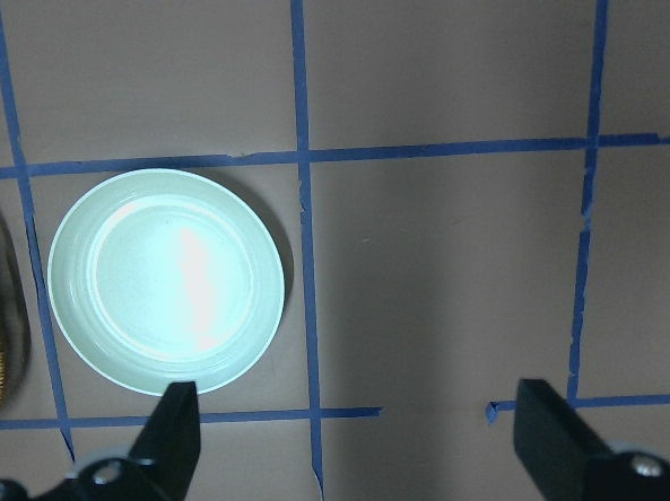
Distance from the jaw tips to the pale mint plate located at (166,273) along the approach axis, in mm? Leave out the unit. 295
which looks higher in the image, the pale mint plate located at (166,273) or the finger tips the pale mint plate located at (166,273)
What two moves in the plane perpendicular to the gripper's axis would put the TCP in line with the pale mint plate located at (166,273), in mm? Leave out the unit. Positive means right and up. -149, -27
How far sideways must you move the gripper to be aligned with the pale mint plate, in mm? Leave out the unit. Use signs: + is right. -149
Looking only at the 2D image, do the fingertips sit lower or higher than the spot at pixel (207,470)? higher
